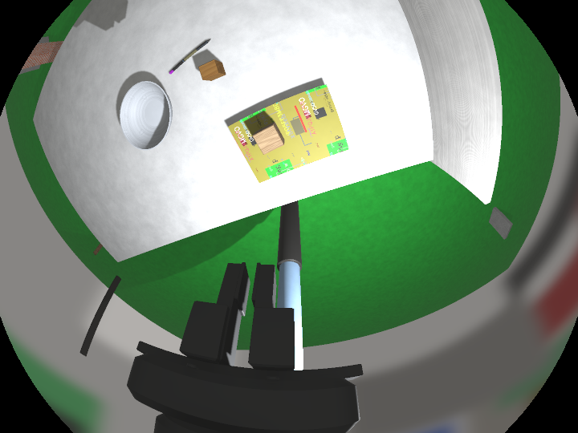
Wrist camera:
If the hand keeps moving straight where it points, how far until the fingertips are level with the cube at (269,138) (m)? 0.297 meters
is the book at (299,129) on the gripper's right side Yes
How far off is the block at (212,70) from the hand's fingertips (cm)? 38.3 centimeters
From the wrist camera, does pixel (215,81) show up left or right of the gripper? Left
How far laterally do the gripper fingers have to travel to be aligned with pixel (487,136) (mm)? 395 millimeters right
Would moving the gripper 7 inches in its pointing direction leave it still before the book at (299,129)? Yes
